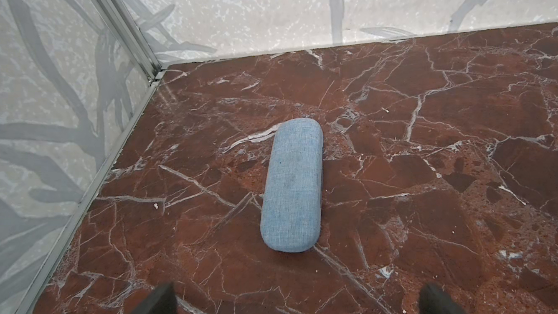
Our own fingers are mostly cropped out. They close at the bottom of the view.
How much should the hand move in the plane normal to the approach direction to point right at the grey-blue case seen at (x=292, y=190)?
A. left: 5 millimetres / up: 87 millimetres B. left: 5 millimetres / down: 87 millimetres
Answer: B
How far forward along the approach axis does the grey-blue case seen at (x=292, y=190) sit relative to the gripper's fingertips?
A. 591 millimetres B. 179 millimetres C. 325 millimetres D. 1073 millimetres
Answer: B
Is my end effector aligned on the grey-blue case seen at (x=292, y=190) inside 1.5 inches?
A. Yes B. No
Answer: B
